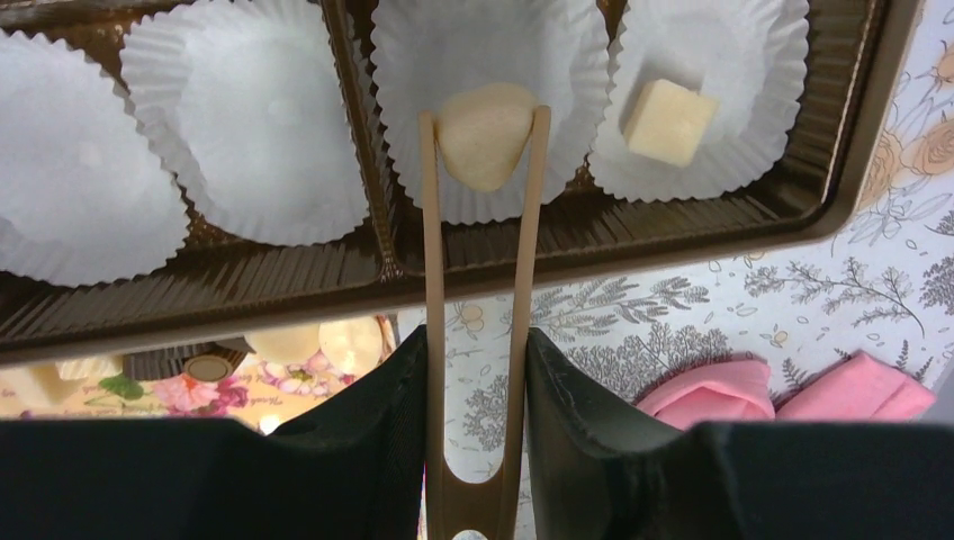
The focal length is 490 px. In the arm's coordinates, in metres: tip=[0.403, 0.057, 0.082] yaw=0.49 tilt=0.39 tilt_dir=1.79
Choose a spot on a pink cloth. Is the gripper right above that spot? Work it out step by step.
Pink cloth: pixel (717, 393)
Spot straight below the gripper: (473, 305)
Gap right in the picture: about 0.137 m
Gap up in the picture: about -0.097 m
Picture right, in the arm's axes = (cos(yaw), sin(yaw)) = (cos(0.49), sin(0.49)) = (0.882, 0.471)
Picture up, in the arm's axes = (-sin(yaw), cos(yaw)) = (-0.471, 0.882)
Move = gap right * picture right + gap up * picture up = 0.137 * (0.882, 0.471) + (-0.097) * (-0.471, 0.882) = (0.167, -0.021) m
New position = tip + move = (0.403, 0.057) + (0.167, -0.021) = (0.570, 0.036) m
Distance to move = sqrt(0.167^2 + (-0.021)^2) = 0.168 m
Lined up (within 0.02 m)? 0.168 >= 0.02, so no
